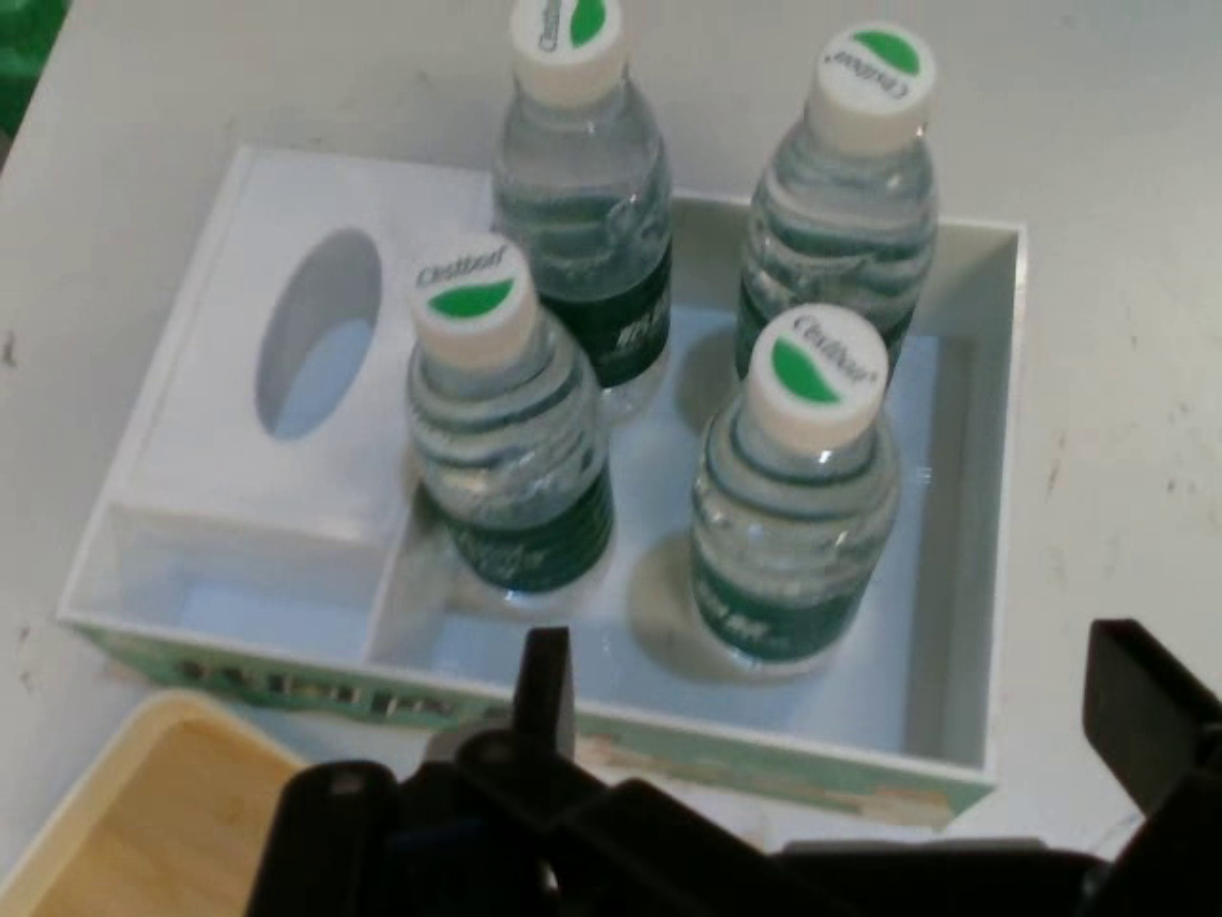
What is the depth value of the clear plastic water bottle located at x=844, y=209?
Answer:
About 34 centimetres.
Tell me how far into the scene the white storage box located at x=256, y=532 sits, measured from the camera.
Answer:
About 40 centimetres.
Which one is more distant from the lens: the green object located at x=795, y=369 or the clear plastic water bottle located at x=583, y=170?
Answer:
The clear plastic water bottle.
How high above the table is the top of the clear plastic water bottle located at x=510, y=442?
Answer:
About 19 centimetres.
